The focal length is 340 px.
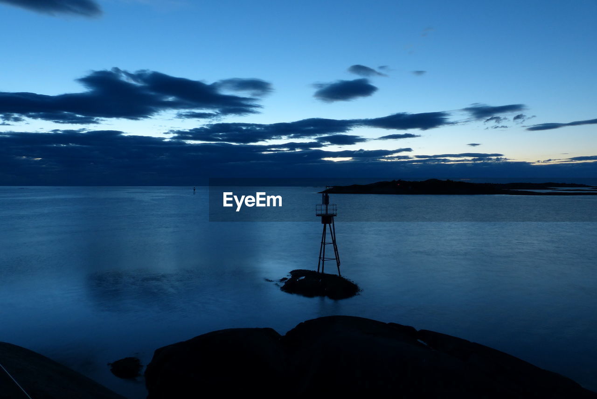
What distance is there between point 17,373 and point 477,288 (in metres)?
30.1

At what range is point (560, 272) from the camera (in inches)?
1328

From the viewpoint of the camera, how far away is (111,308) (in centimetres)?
2281

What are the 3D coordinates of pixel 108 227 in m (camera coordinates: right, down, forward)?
(-36.54, 5.38, 65.00)

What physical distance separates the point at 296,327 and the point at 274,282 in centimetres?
1285

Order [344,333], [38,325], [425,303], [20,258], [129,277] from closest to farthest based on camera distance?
[344,333], [38,325], [425,303], [129,277], [20,258]

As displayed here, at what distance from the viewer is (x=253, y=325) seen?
67.0 feet

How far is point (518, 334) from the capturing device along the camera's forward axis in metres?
19.2

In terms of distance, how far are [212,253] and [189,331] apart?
75.9 feet

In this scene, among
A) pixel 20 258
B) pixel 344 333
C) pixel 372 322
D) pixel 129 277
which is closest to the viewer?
pixel 344 333

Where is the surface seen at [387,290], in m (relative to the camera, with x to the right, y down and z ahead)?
(7.26, 7.40, 27.50)

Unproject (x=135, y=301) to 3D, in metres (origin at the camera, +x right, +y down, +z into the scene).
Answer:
(-11.62, 7.30, 24.17)

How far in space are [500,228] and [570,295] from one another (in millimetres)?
43539

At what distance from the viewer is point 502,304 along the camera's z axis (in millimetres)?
24562

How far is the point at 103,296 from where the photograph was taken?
83.4 feet

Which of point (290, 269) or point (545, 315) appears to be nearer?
point (545, 315)

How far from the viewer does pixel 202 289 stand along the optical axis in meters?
27.6

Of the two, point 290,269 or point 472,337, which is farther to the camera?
point 290,269

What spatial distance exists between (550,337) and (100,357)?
77.9 ft

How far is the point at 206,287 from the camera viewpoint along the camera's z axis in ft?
92.4

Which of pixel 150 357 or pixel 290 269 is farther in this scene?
pixel 290 269

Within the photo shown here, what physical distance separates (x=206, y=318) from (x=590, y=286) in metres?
32.0

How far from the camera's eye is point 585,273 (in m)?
33.5
